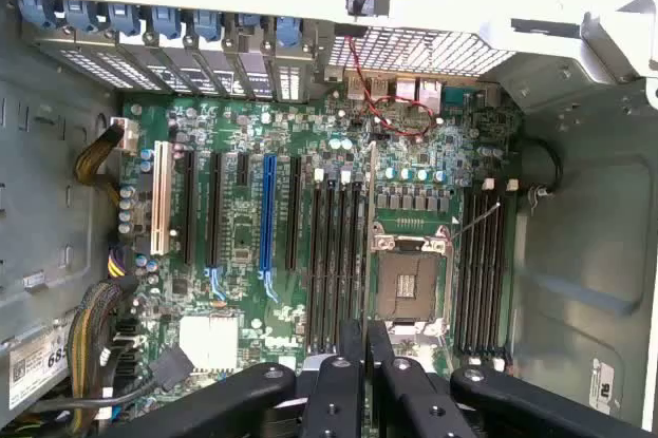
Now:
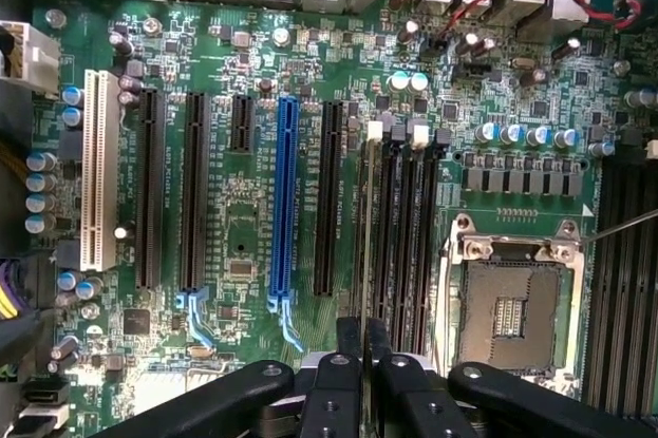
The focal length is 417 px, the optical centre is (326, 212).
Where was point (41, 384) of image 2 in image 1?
[126, 321]
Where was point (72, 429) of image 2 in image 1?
[141, 350]
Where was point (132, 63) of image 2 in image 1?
[179, 134]
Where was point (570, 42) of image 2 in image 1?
[437, 120]
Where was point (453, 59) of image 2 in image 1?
[369, 129]
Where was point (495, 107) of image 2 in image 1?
[396, 157]
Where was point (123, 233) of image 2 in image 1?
[174, 233]
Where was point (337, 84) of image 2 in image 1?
[299, 145]
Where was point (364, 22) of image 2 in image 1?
[315, 108]
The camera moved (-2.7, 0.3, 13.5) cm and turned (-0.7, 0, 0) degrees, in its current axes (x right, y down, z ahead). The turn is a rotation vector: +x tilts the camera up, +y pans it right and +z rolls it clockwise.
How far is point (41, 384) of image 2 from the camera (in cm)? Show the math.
Same point in image 1: (126, 321)
Lens distortion: small
Corrected for the turn = (126, 321) rotated by (0.7, 0, 0) degrees = (127, 316)
Parallax in x = 127 - 41 = 86 px
Pixels from centre = 127 - 326 = -199 px
Depth = (focal length * move right - pixels from centre * move ahead) / parallax = (417 * (-2.7) - (-199) * 13.5) / 86 = (-1125.9 - (-2686.5)) / 86 = 1560.6 / 86 = 18.1 cm
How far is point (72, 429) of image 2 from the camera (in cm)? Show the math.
Same point in image 1: (141, 350)
Lens distortion: small
Corrected for the turn = (141, 350) rotated by (0.7, 0, 0) degrees = (142, 344)
Parallax in y = 344 - 429 = -85 px
Pixels from centre = 344 - 212 = 132 px
Depth = (focal length * move down - pixels from centre * move ahead) / parallax = (417 * 0.3 - 132 * 13.5) / (-85) = (125.1 - 1782) / (-85) = -1656.9 / (-85) = 19.5 cm
